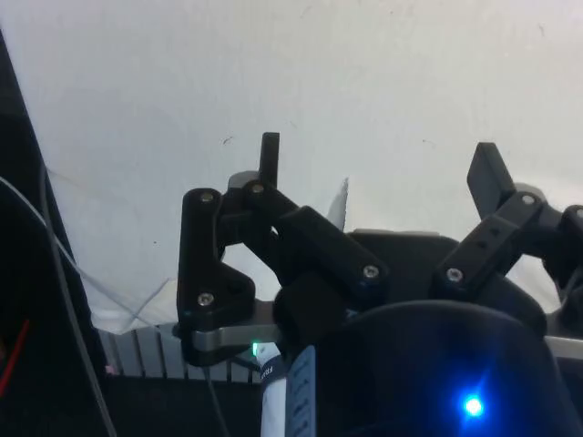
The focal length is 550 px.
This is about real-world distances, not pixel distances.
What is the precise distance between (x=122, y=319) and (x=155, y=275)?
131 millimetres

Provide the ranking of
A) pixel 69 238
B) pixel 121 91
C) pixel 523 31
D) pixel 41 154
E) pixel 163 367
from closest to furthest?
pixel 523 31 < pixel 121 91 < pixel 41 154 < pixel 69 238 < pixel 163 367

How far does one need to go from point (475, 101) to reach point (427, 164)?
94mm

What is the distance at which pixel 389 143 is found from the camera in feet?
2.105

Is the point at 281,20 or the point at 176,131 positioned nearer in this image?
the point at 281,20

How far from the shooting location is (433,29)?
1.784ft

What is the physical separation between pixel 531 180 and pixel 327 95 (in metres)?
0.274

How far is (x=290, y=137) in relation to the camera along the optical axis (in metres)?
0.640

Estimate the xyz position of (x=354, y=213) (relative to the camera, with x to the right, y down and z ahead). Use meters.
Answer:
(0.080, -0.019, 0.722)

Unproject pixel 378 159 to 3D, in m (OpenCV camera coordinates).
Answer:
(0.101, -0.081, 0.658)

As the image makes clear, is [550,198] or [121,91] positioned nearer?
[121,91]

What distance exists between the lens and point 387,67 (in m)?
0.574

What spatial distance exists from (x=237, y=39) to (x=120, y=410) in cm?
76.3

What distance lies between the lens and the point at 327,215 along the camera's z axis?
72.4 centimetres

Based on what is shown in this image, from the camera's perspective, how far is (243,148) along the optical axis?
655 mm

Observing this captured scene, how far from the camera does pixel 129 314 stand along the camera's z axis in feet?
2.944

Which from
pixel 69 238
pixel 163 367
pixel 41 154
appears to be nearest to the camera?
pixel 41 154

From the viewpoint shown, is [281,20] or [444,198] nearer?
[281,20]

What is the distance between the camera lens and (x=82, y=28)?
21.87 inches

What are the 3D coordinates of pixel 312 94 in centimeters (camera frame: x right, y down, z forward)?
(2.1, -14.5, 59.9)

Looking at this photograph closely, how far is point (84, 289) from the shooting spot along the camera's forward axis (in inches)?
33.81

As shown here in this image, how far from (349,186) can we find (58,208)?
38.3 centimetres

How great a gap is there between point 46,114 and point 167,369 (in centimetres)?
56.4
